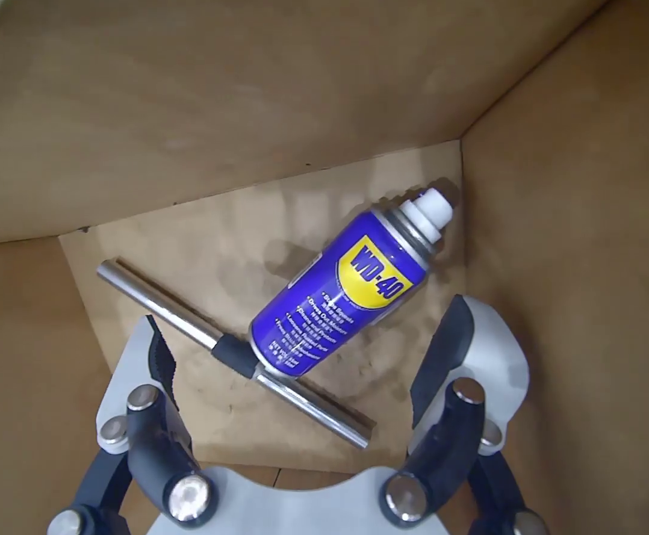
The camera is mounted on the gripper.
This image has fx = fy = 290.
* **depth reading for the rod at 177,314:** 19.5 centimeters
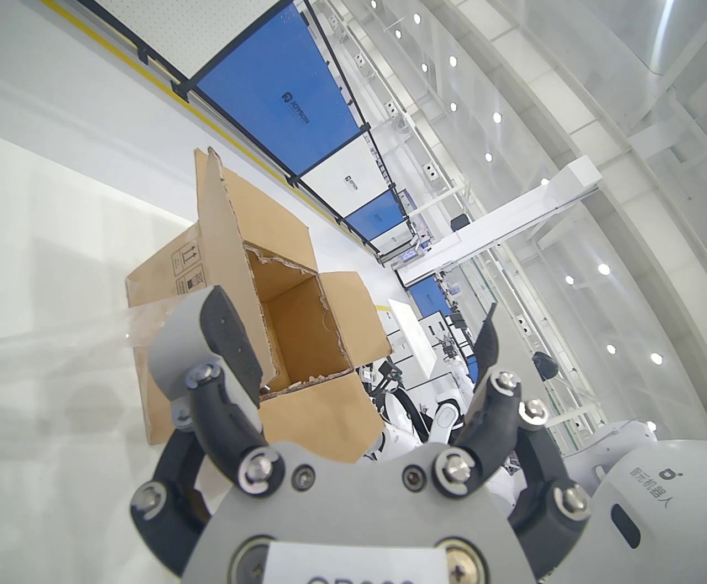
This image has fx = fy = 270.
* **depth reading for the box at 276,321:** 56.1 centimeters
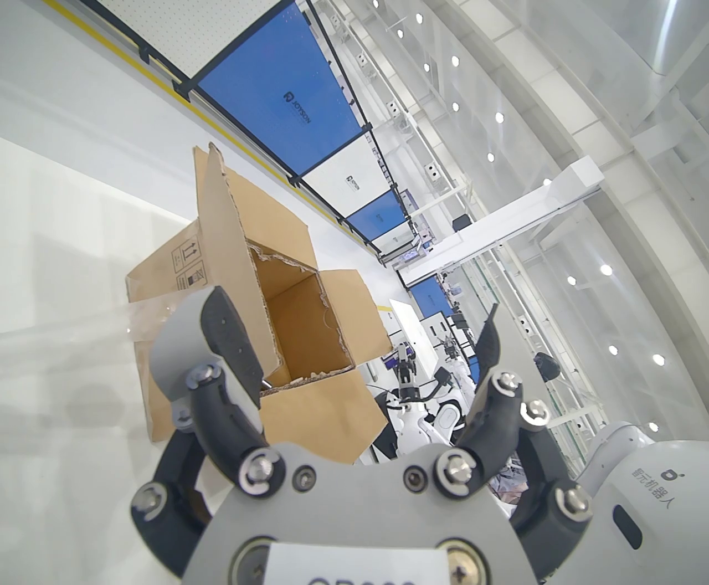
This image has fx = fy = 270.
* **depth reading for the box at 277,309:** 56.6 centimeters
